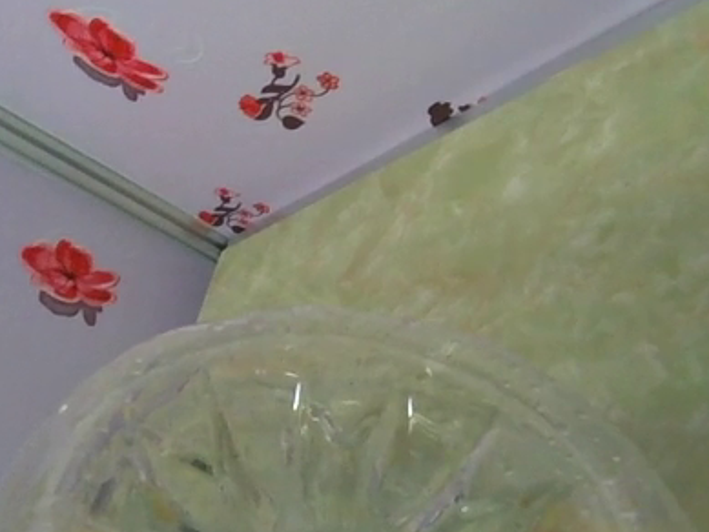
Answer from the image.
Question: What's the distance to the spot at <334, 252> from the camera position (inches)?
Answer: approx. 24.8 in

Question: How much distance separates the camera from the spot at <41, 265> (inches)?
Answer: approx. 30.9 in

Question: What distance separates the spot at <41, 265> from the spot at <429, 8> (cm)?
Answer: approx. 52.0 cm

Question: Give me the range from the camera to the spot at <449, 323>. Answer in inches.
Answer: approx. 18.3 in

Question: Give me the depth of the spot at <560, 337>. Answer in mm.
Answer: approx. 388 mm

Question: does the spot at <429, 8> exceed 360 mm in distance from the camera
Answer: yes

